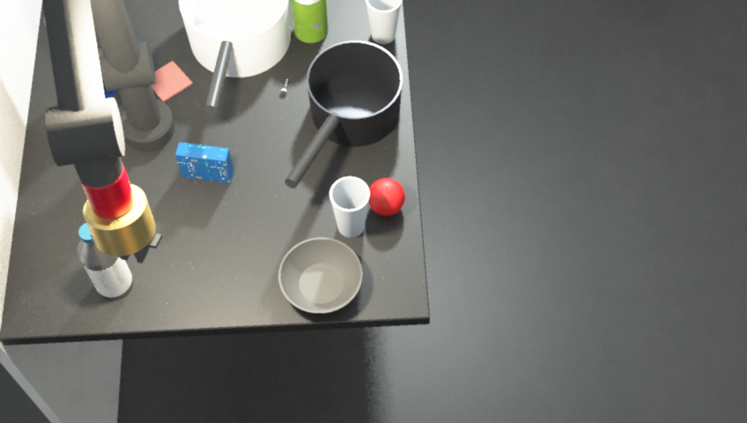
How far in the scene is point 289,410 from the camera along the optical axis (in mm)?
2606

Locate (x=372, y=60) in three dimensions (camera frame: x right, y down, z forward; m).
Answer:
(-0.002, -0.279, 1.976)

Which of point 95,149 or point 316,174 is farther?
point 316,174

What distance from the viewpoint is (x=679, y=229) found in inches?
111.99

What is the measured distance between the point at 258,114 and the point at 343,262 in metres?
0.352

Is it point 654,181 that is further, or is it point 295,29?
point 654,181

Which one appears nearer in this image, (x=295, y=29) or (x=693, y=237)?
(x=295, y=29)

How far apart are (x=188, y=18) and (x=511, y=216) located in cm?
116.6

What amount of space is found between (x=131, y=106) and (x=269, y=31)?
28.5 centimetres

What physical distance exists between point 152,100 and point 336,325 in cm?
51.0

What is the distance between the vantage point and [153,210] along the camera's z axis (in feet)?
6.175

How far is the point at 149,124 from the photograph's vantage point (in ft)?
6.257

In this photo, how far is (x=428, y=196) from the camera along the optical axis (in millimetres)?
2896

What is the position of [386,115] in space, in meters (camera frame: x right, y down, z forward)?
(0.023, -0.170, 1.890)

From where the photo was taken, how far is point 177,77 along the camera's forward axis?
2.017 meters

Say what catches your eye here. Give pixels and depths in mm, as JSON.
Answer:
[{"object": "bowl", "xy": [320, 275], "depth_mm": 1814}, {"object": "box", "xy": [204, 162], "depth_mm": 1856}]

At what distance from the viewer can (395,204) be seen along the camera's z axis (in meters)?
1.833

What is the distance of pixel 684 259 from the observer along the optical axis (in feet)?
9.190
